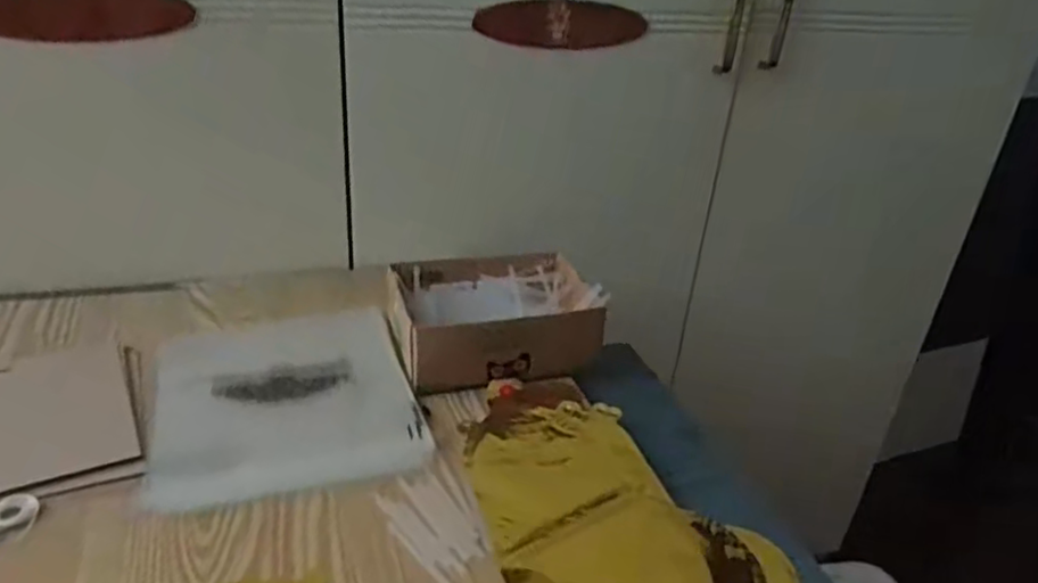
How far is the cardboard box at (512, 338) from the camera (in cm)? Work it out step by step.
Edges: (391, 329), (607, 310)
Physical span ≈ 20.8 cm
Span in pixels = √((607 − 391)² + (329 − 310)²) = 217 px
Focal length ≈ 760 px
Distance from the camera = focal length × physical span ÷ span in pixels = 760 × 20.8 ÷ 217 = 72.8 cm
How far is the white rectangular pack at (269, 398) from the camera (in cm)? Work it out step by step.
Edges: (141, 498), (435, 446)
Physical span ≈ 25.7 cm
Span in pixels = √((435 − 141)² + (498 − 446)²) = 299 px
Distance from the camera = focal length × physical span ÷ span in pixels = 760 × 25.7 ÷ 299 = 65.3 cm
